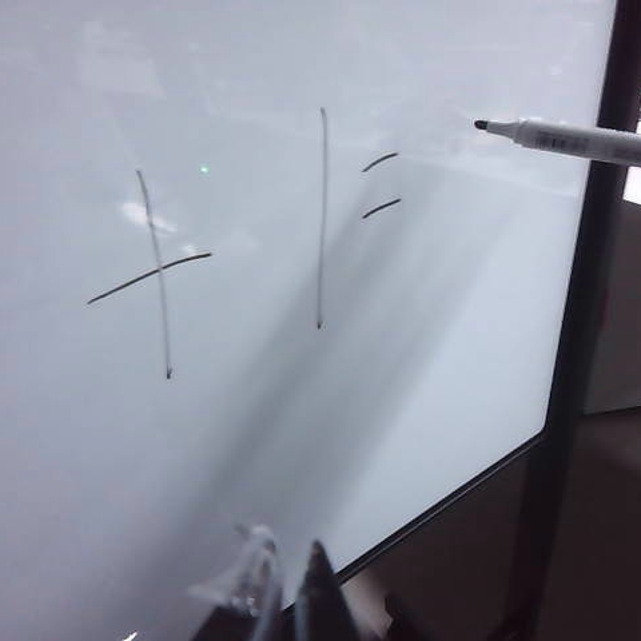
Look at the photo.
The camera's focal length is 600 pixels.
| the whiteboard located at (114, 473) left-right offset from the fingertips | Left by 11.4 centimeters. |
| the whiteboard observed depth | 31.4 centimeters. |
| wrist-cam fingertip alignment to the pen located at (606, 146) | Right by 13.1 centimeters; up by 1.1 centimeters. |
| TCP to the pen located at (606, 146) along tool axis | 23.4 centimeters. |
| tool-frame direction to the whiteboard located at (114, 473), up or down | Down. |
